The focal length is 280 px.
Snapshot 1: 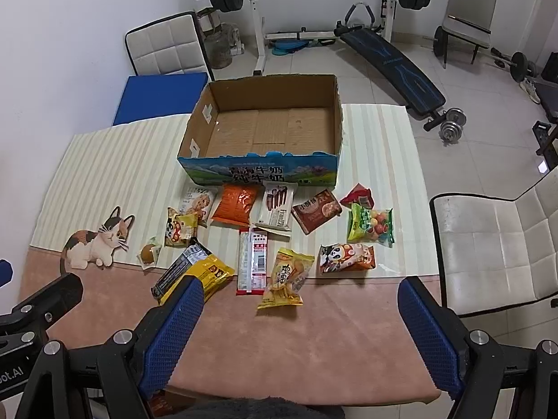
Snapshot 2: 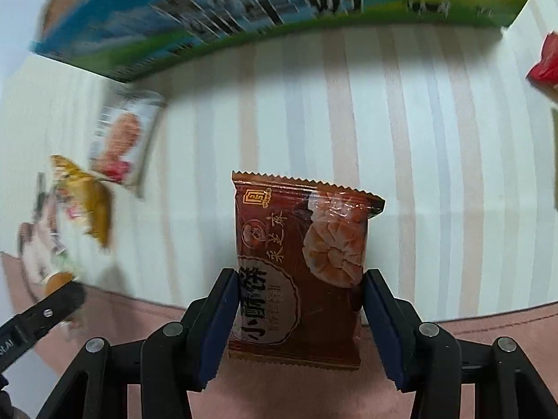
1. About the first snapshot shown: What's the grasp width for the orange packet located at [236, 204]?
approximately 2.7 inches
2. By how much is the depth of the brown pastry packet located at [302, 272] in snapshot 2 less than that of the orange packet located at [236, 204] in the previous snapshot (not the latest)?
17.6 inches
